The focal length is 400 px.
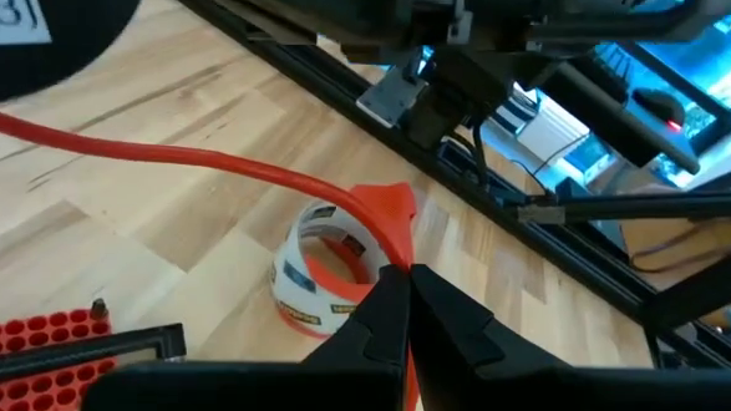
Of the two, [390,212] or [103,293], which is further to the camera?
[390,212]

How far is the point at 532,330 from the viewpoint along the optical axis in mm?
384

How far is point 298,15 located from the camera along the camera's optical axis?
99 millimetres

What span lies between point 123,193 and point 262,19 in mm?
205

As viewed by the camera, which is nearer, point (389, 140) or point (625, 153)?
point (389, 140)

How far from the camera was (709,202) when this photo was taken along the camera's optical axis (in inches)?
15.47

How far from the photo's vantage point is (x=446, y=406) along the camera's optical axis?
6.7cm

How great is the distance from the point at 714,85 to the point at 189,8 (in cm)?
330.8

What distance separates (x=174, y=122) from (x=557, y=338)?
0.41 m

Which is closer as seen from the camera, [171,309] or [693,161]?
[171,309]

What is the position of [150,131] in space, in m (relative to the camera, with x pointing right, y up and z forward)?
(-0.168, 0.058, 0.311)

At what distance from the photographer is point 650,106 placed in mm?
780

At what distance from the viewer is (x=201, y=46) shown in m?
0.42

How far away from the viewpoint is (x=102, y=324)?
19.8 centimetres

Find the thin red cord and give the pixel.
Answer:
[193,156]

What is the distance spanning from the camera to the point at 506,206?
1.529 feet

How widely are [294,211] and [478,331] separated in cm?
27.9

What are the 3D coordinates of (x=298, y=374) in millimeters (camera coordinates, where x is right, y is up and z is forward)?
(-6, -14, 34)
